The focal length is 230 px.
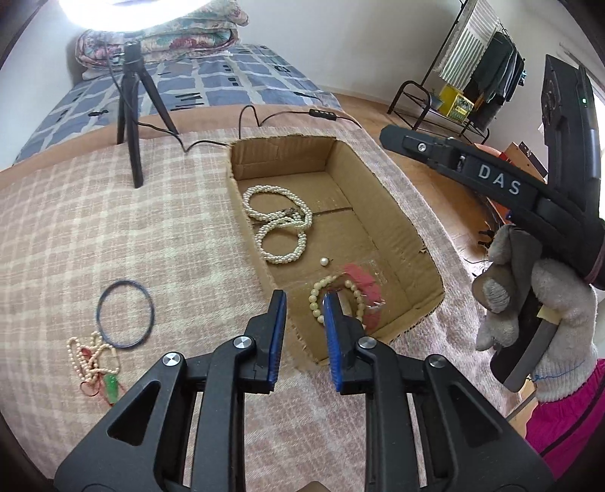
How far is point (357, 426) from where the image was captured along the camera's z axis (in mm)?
168

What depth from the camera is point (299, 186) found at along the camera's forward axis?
0.319 m

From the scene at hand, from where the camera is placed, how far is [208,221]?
10.06 inches

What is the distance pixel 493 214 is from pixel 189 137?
170.6 centimetres

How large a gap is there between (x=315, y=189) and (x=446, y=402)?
1.000 feet

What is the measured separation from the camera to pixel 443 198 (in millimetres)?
1116

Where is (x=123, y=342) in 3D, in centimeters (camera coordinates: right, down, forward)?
(-16.9, 9.7, 15.3)

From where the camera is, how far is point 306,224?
27.1cm

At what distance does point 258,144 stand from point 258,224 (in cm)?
10.3

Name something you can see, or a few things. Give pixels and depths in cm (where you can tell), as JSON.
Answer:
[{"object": "cardboard box", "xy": [372, 211], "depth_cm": 29.7}, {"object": "red-strap watch", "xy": [372, 293], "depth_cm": 25.0}, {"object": "dark bangle", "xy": [126, 313]}]

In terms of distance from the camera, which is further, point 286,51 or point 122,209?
point 286,51

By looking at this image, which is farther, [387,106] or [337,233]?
[387,106]

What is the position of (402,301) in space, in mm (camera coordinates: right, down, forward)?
(119, 75, 256)

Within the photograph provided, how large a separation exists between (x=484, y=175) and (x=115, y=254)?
31.6cm

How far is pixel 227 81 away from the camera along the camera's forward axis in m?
0.555

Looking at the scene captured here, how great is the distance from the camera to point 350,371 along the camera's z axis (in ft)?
0.219

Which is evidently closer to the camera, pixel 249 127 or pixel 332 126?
pixel 249 127

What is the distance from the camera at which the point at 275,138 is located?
0.916 feet
